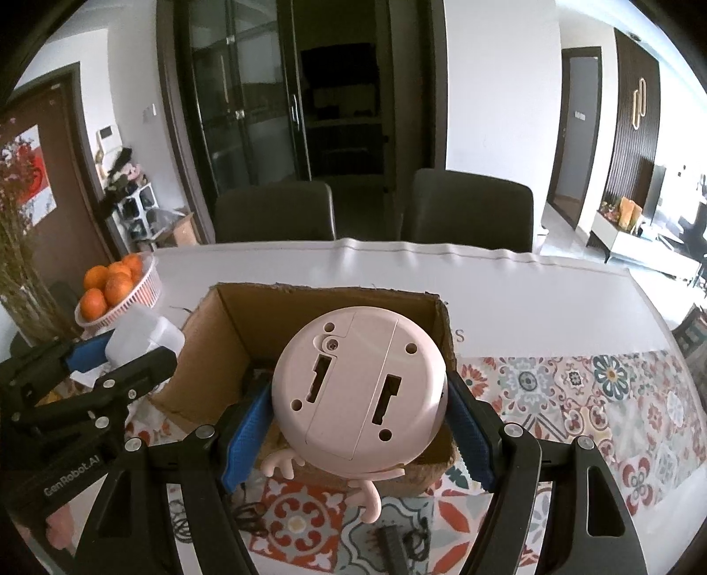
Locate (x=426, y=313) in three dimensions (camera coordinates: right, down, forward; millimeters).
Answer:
(59, 8, 229)

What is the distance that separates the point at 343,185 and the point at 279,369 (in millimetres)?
1656

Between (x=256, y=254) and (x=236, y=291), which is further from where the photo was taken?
(x=256, y=254)

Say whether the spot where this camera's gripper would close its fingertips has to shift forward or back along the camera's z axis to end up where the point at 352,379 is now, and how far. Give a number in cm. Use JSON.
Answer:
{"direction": "back", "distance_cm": 3.4}

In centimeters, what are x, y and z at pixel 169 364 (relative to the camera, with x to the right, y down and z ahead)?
(-10.5, 3.3, 12.2)

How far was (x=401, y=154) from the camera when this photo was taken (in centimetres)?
135.5

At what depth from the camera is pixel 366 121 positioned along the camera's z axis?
1268 mm

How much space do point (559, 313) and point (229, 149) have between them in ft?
5.738

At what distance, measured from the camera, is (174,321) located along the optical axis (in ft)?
1.462

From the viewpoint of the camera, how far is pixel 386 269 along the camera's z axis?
51.6 centimetres

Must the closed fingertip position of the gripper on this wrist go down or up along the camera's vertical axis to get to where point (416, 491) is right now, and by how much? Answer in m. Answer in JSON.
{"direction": "down", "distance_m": 0.117}

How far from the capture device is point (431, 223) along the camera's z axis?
0.712 m

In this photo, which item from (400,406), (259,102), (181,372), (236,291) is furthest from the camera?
(259,102)

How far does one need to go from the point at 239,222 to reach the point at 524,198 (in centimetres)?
78.7

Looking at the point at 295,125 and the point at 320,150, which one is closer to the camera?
the point at 295,125

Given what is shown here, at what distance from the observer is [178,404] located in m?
0.200

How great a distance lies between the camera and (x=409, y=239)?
29.76 inches

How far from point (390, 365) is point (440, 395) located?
0.88 inches

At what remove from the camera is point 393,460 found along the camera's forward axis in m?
0.082

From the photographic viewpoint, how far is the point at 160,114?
1.018 meters

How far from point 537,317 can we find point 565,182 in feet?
11.141

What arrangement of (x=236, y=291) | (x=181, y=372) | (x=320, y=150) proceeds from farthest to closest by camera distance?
(x=320, y=150)
(x=236, y=291)
(x=181, y=372)

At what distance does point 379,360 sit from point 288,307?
0.574 feet

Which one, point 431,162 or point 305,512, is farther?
point 431,162

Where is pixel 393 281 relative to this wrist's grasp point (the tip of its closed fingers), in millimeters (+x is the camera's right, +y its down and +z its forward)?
(63, -78, 358)

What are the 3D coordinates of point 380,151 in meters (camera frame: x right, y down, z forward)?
(0.132, -0.873, 1.384)

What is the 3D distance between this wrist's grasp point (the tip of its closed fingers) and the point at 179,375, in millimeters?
184
